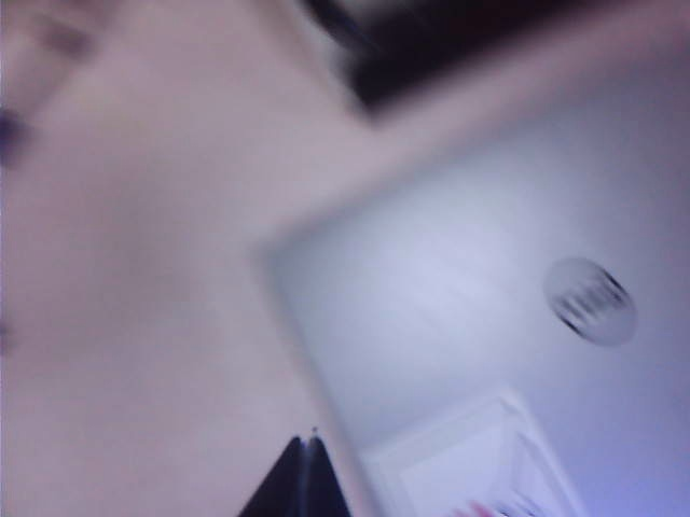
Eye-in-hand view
depth of the surface at 235,290 relative to the surface at 413,486, how much more
Approx. 5.0 centimetres
How far does the camera sit from the surface at 107,326?
Approx. 31.1 centimetres
How far is the surface at 342,463 located from the surface at 107,326?
Approx. 17.0 centimetres
how far away is the surface at 342,463 from the camera in this shot
Approx. 26.7 centimetres
